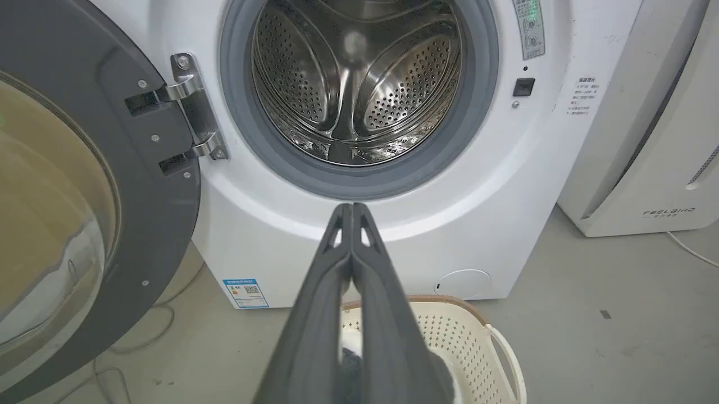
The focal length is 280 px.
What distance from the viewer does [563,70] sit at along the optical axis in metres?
0.307

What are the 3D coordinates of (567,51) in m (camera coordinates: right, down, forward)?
(0.237, -0.162, 0.294)

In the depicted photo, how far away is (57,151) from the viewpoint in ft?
0.702

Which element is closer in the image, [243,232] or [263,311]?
[243,232]

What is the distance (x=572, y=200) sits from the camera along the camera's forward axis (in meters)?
0.762

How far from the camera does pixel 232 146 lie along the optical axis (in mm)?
386

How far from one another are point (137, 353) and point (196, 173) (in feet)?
1.692

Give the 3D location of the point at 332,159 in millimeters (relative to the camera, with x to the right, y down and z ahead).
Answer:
(-43, -67, 496)

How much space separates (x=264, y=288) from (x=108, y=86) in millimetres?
431

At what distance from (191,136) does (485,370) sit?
554mm

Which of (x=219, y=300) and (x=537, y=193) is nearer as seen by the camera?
(x=537, y=193)

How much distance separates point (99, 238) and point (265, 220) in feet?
0.734

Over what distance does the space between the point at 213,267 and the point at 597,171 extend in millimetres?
913

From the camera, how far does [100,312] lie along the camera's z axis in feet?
1.037

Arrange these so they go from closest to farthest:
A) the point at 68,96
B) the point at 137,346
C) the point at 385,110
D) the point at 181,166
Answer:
1. the point at 68,96
2. the point at 181,166
3. the point at 385,110
4. the point at 137,346

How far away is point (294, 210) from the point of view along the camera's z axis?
457 millimetres

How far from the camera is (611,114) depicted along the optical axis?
1.984 feet

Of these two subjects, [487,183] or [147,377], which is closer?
[487,183]

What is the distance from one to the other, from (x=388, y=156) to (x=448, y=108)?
0.408ft

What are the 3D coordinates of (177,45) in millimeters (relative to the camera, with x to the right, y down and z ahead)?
(-205, -174, 306)

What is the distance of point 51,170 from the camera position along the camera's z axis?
19.5 centimetres

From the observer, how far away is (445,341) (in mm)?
518

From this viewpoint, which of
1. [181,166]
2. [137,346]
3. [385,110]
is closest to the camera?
[181,166]
